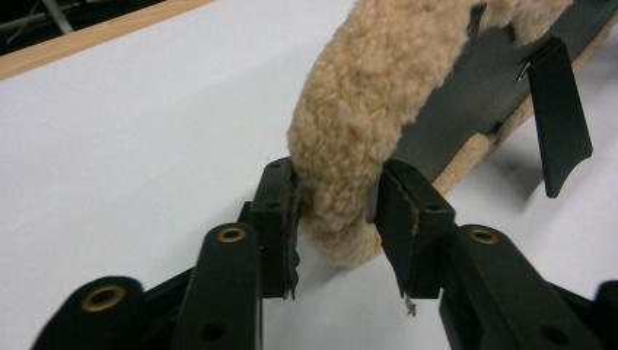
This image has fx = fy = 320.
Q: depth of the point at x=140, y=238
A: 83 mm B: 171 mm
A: B: 171 mm
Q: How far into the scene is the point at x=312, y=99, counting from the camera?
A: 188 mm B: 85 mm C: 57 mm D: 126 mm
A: B: 85 mm
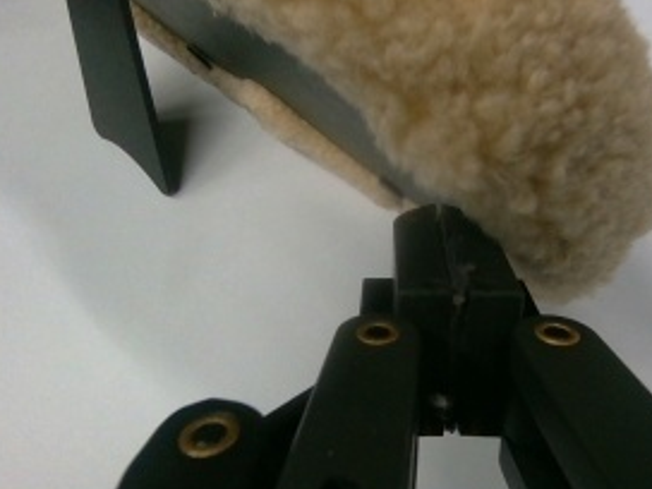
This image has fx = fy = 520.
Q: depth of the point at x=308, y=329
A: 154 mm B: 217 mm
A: A: 154 mm
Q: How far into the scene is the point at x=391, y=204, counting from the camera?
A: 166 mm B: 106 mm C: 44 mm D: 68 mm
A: A: 166 mm
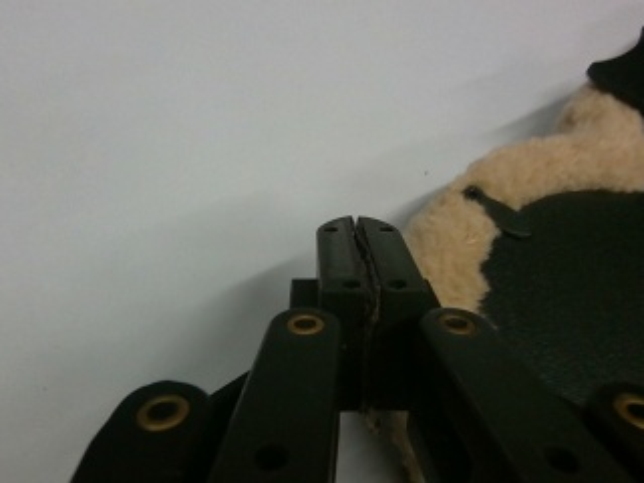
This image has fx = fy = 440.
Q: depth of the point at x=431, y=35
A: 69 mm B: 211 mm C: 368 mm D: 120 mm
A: B: 211 mm
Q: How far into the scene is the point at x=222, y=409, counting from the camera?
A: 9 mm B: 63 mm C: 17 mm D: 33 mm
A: B: 63 mm
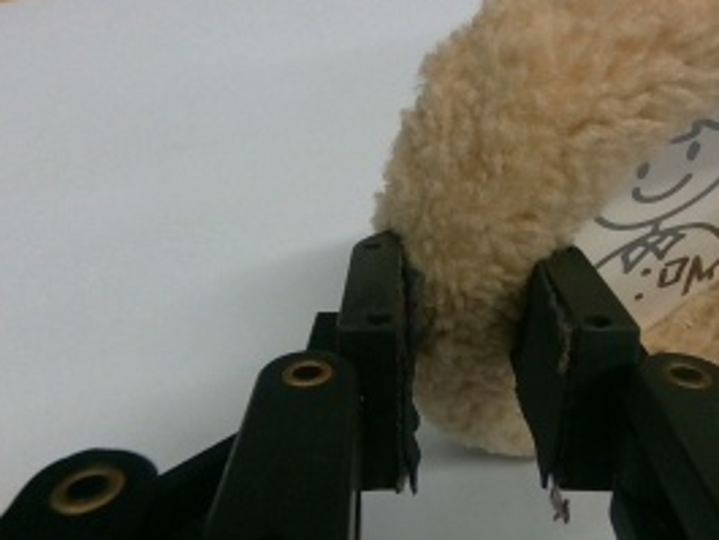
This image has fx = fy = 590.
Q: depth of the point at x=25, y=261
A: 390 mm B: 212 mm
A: B: 212 mm
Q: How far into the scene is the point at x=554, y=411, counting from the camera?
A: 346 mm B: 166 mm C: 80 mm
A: C: 80 mm
